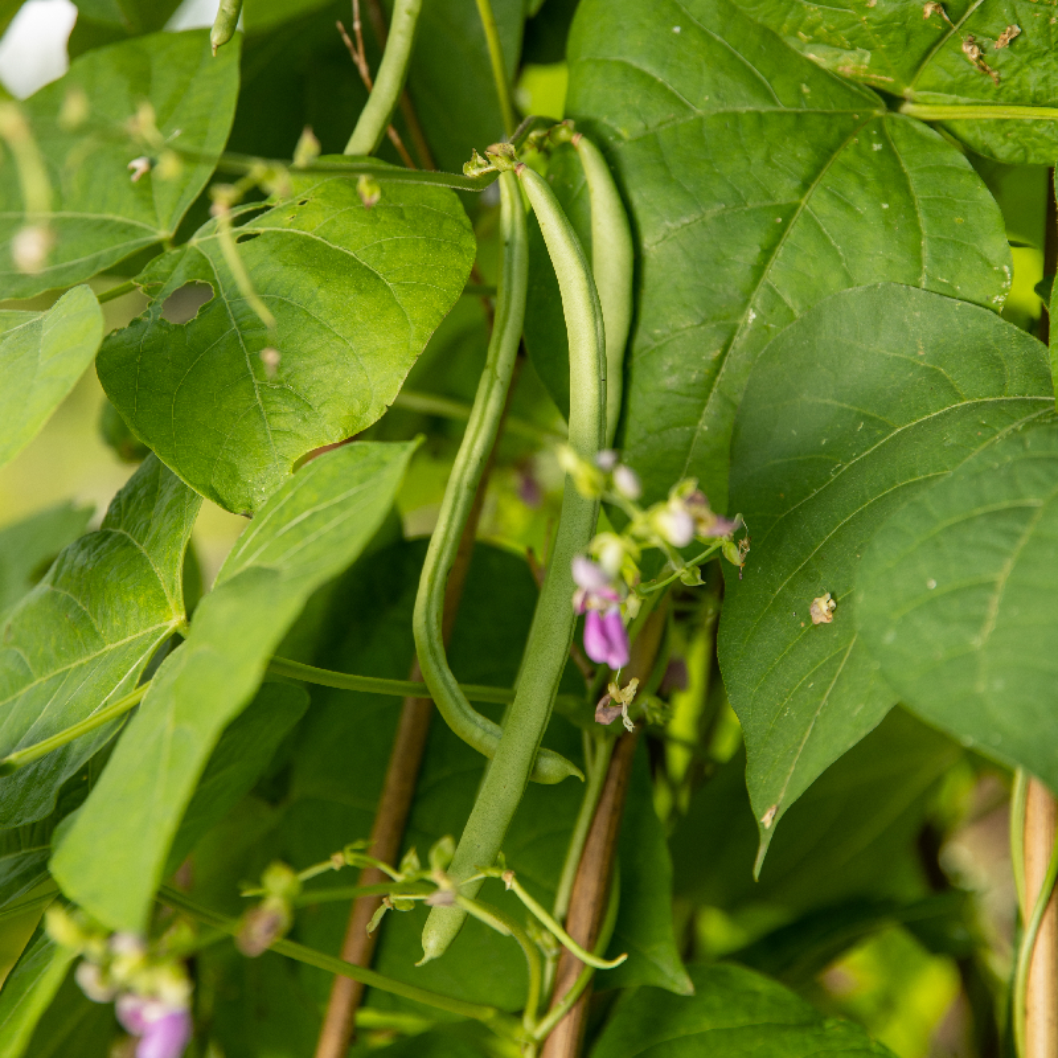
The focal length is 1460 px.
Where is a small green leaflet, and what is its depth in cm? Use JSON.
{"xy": [218, 676], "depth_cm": 26.2}
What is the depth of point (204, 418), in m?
0.354
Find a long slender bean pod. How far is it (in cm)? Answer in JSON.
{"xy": [554, 582], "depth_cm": 33.9}
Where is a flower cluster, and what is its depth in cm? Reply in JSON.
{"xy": [627, 546], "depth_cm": 28.1}
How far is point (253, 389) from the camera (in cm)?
35.5
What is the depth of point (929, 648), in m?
0.270
